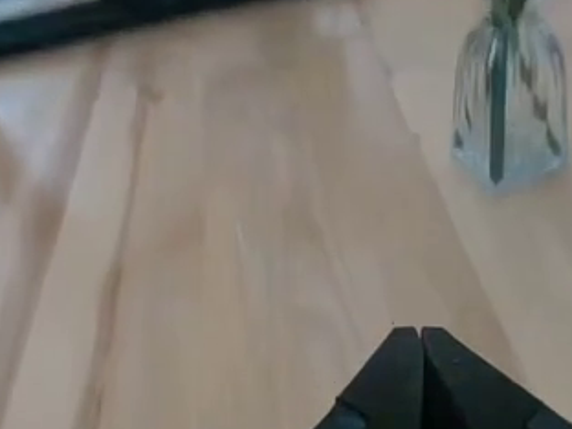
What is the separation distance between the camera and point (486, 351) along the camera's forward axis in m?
0.253

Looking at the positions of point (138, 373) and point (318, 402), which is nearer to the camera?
point (318, 402)

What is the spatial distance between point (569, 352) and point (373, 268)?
0.347 ft

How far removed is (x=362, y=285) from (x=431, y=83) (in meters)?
0.200

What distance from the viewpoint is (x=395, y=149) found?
1.256 ft

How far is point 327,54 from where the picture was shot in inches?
19.85

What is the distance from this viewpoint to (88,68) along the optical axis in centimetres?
58.2

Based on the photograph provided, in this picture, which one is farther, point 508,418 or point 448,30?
point 448,30

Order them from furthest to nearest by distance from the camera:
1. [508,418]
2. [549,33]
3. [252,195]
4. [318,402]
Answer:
[252,195] > [549,33] > [318,402] > [508,418]

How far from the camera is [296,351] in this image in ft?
0.920

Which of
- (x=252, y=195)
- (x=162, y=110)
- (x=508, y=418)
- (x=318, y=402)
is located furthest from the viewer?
(x=162, y=110)

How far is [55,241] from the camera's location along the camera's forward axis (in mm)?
389

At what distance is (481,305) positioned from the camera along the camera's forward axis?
27.2cm

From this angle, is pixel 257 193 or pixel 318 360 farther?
pixel 257 193

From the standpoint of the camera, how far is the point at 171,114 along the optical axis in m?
0.481

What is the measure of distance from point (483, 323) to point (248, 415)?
0.372 ft

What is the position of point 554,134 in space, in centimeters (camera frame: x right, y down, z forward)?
(15.0, -4.5, 31.8)

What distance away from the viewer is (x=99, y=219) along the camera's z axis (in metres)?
0.397

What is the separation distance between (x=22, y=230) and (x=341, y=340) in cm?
23.8

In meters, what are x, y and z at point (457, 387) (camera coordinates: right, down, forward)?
(0.023, 0.023, 0.077)

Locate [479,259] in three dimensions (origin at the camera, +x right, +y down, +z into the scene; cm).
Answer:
(9.9, 2.3, 29.4)

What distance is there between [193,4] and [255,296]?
0.408m

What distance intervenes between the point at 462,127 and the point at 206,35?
0.324m
